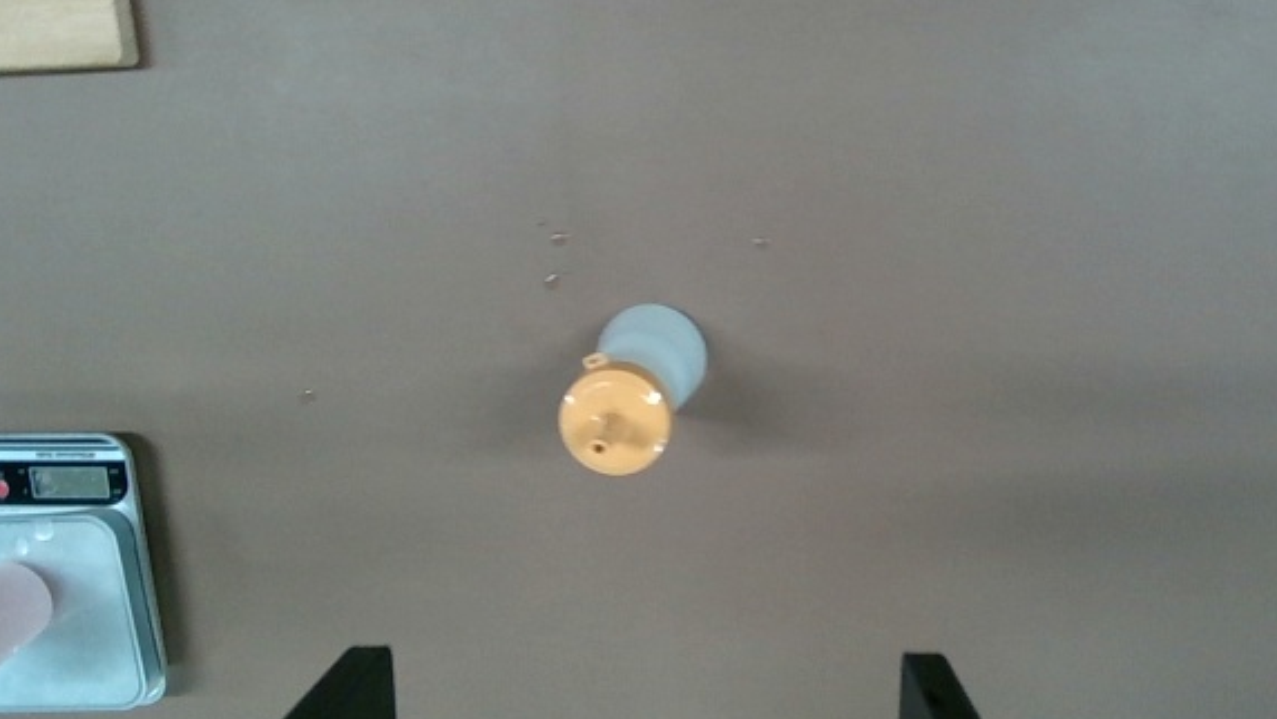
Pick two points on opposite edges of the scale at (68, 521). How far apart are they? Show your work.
Real size ≈ 19.5 cm
Edges: (78, 436), (78, 708)
Size in the image = 708 - 436 = 272 px
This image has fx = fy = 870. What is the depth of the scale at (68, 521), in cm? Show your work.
Distance from the camera = focal length · real size / size in the image = 870 · 19.5 / 272 = 62.4 cm
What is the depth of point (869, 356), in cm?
56.4
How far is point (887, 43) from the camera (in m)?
0.524
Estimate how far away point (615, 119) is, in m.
0.542
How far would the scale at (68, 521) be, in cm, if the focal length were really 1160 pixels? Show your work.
Distance from the camera = focal length · real size / size in the image = 1160 · 19.5 / 272 = 83.2 cm
